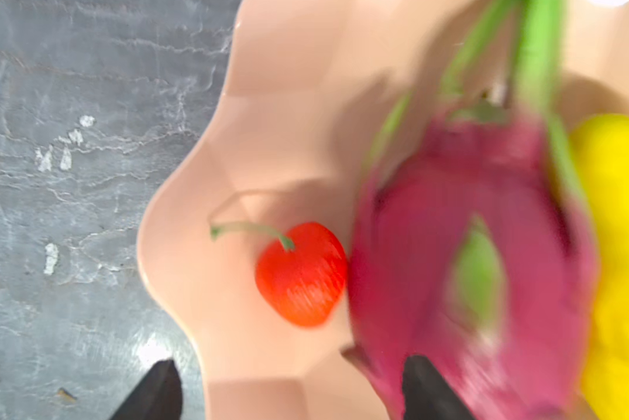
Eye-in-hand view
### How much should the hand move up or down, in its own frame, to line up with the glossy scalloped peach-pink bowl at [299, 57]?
Up by 50 mm.

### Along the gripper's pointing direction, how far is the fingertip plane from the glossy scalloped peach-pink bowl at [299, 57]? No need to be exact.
103 mm.

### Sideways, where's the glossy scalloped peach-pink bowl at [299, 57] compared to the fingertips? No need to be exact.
Right by 10 mm.

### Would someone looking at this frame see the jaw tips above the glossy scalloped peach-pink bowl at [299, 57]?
No.

